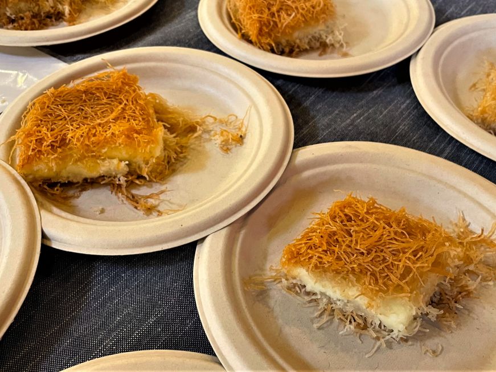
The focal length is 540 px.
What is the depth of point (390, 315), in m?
0.26
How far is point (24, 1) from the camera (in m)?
0.44
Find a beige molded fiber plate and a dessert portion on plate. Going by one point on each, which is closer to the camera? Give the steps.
Beige molded fiber plate: at (152, 362), depth ~ 24.9 cm
Dessert portion on plate: at (110, 138), depth ~ 31.5 cm
Compare the depths: 24.9 < 31.5
Closer to the camera: beige molded fiber plate
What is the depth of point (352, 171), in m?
0.33
